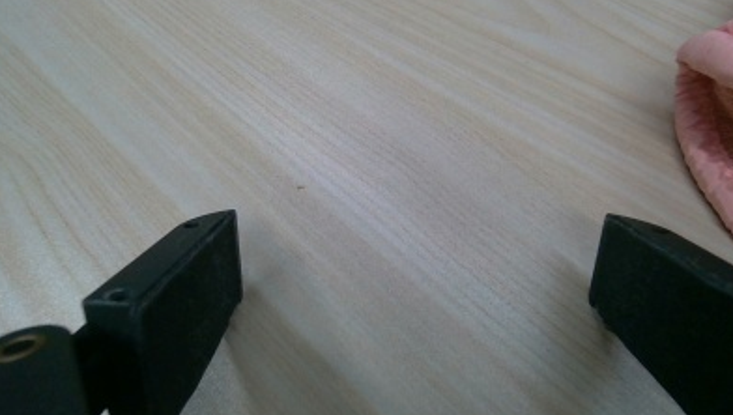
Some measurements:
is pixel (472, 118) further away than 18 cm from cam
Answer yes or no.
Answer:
no
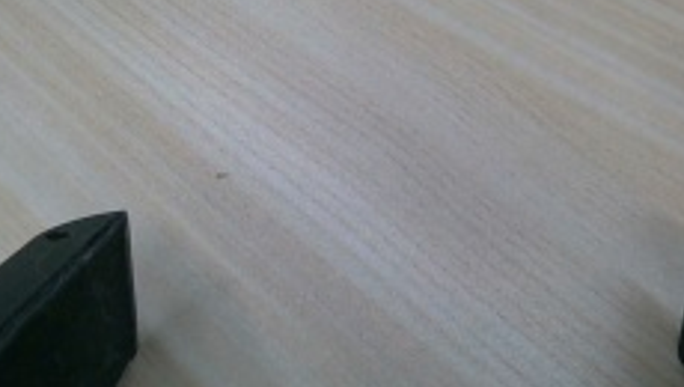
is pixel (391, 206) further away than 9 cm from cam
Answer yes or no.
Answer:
yes
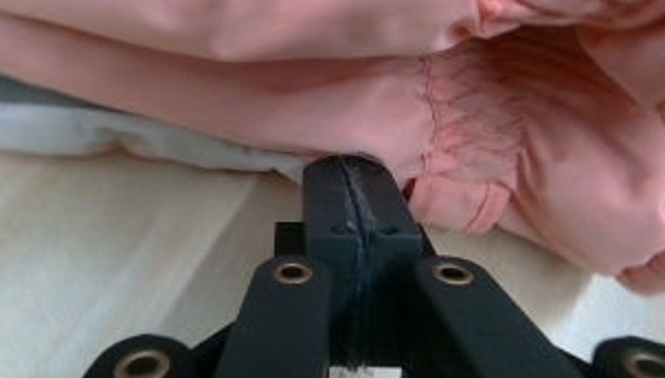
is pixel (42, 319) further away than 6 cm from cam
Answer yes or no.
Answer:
yes
